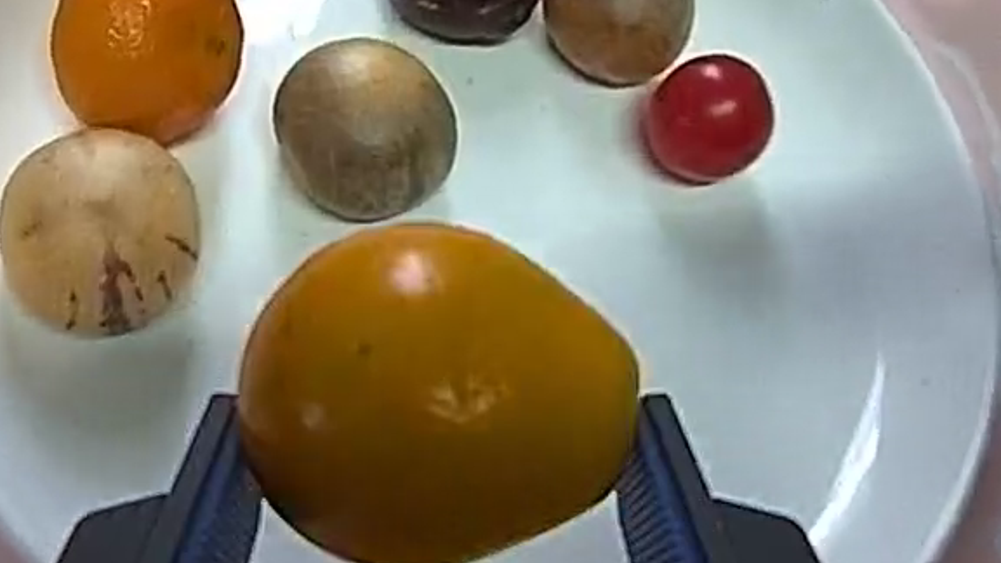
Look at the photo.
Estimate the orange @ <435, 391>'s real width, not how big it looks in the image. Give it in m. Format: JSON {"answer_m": 0.039}
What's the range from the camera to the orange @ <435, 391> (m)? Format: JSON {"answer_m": 0.099}
